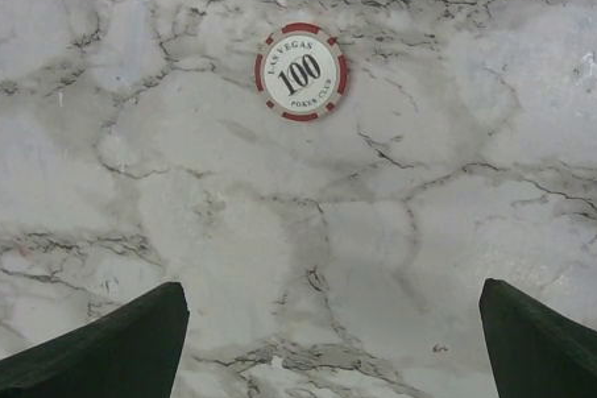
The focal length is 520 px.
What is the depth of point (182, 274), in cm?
26.1
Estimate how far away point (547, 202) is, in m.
0.231
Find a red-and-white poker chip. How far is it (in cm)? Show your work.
Location: (302, 67)
Edges: (278, 31), (324, 114)
Apparent size = sqrt((324 - 278)**2 + (114 - 31)**2) = 95 px
True size ~ 4.0 cm
Distance from the camera = focal length * true size / apparent size = 520 * 4.0 / 95 = 21.9 cm
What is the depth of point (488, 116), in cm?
22.5
